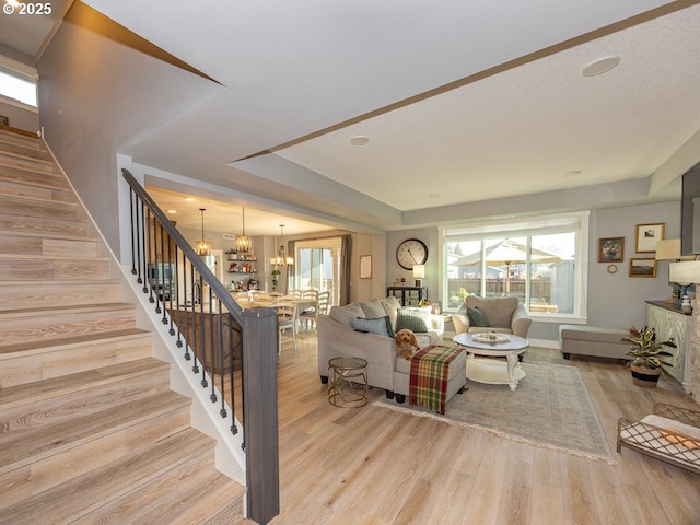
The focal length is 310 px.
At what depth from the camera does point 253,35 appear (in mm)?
1270

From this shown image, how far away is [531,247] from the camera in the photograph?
5730mm

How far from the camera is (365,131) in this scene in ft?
9.17

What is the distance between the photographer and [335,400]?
3.28 meters

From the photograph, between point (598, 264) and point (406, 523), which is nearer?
point (406, 523)

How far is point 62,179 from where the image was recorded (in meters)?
3.15

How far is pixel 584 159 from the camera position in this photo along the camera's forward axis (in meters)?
3.43

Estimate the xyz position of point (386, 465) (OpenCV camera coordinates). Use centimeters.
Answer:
(26, 146, 222)

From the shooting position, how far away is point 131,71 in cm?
234

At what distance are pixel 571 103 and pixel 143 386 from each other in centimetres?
352

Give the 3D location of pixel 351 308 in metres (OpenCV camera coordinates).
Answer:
(0.02, 0.62, 4.13)

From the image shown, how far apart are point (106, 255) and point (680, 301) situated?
6409 millimetres

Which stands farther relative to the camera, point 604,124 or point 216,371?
point 216,371

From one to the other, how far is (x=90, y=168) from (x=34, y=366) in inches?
73.2

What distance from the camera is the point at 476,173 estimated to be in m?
3.89

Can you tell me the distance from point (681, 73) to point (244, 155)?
3.07m

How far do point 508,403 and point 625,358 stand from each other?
8.02 feet

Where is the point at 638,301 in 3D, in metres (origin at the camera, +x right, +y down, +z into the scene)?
(4.40, 0.59, 4.71)

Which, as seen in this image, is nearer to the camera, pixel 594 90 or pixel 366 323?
pixel 594 90

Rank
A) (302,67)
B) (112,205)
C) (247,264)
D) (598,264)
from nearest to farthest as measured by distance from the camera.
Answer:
(302,67) < (112,205) < (598,264) < (247,264)

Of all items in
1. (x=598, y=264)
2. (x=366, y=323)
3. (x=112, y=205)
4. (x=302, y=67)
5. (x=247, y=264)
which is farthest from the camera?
(x=247, y=264)

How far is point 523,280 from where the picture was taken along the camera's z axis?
582cm

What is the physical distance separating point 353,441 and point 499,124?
290cm
